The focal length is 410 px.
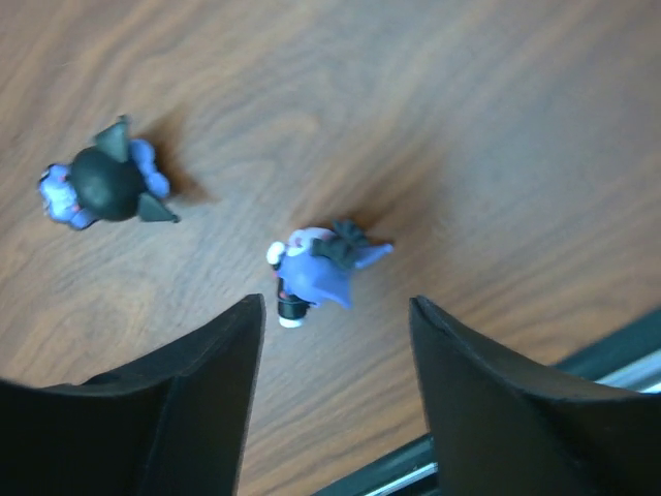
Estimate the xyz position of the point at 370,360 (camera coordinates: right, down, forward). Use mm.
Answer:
(17, 58, 223)

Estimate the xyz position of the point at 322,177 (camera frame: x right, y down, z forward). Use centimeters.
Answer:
(-0.8, -3.7, 19.5)

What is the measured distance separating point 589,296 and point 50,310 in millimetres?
302

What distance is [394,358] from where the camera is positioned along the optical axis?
0.22 m

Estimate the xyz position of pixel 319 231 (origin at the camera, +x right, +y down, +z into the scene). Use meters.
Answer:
(-0.008, -0.010, 0.180)

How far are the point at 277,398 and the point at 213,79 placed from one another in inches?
6.94

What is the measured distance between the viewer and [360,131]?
186 millimetres

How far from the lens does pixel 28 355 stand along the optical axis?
0.26m

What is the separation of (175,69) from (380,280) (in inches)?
5.56

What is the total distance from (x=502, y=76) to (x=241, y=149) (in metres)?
0.12

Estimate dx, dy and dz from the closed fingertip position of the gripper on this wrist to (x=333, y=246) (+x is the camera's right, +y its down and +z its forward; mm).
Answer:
(-1, -21, 22)

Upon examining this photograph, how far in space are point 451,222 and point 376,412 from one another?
11.8cm

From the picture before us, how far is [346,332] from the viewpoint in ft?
0.72

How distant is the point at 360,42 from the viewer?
17.4cm

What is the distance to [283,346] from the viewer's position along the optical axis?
0.750 ft

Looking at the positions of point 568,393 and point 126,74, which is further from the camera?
point 126,74

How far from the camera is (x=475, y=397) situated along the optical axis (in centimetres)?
7.4

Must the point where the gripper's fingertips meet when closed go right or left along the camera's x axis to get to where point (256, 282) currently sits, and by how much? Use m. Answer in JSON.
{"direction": "left", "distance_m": 0.043}

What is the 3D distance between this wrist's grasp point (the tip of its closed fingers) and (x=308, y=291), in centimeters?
2.9

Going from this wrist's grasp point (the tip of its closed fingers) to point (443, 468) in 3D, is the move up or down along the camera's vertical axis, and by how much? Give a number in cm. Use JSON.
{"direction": "down", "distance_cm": 3.4}

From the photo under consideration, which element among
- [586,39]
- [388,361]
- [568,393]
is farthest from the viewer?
[388,361]

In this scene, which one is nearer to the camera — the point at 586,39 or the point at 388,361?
the point at 586,39

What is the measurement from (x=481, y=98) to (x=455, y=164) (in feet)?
0.10

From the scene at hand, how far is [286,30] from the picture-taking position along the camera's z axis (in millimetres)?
177

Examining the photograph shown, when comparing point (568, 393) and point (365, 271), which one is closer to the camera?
point (568, 393)

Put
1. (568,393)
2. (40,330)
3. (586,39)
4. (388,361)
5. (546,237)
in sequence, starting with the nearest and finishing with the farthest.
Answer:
(568,393)
(586,39)
(546,237)
(388,361)
(40,330)

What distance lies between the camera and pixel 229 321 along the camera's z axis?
11.2cm
